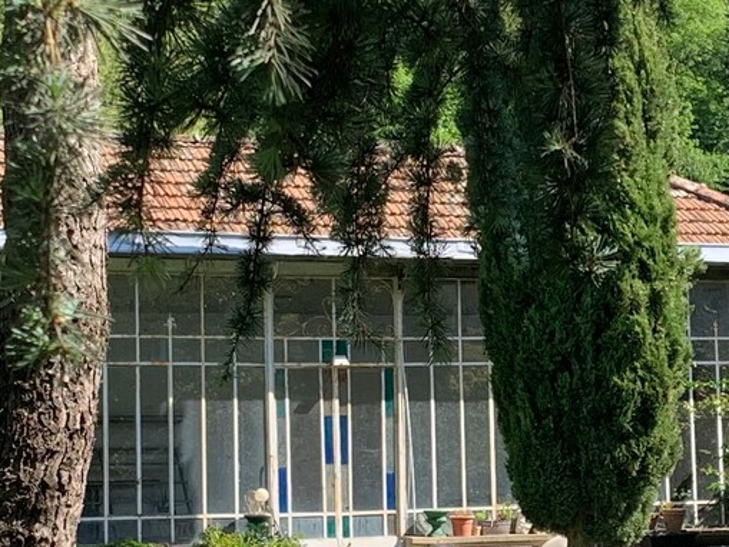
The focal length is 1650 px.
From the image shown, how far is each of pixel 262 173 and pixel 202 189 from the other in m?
0.89

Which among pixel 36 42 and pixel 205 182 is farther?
pixel 205 182

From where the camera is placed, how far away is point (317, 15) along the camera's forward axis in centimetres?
362

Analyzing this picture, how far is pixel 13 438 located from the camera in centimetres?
519

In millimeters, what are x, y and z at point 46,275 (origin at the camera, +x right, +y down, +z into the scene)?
(-443, 4, 2353)

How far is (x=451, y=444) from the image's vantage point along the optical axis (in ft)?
64.6

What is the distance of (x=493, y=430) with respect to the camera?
19841 millimetres

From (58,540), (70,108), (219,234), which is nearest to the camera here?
(70,108)

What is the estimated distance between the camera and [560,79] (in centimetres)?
390

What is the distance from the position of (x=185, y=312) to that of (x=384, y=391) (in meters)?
2.54

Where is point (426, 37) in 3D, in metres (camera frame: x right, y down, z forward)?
(0.16, -0.61, 4.30)

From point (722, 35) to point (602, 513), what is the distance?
44.3 ft

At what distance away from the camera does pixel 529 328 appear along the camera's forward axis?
17.6m

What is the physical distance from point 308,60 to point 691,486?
57.0ft

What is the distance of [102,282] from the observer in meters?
4.90

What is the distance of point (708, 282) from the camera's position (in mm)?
20377

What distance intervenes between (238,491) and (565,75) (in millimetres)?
15496

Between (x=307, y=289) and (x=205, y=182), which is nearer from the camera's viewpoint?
(x=205, y=182)

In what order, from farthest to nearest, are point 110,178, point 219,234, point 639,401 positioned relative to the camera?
point 639,401
point 219,234
point 110,178

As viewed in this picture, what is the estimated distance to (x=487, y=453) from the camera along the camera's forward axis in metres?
19.8

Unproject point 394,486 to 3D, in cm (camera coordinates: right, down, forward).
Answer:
(36, 251, 1944)

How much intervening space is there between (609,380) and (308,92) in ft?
45.9

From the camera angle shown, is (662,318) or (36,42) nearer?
(36,42)
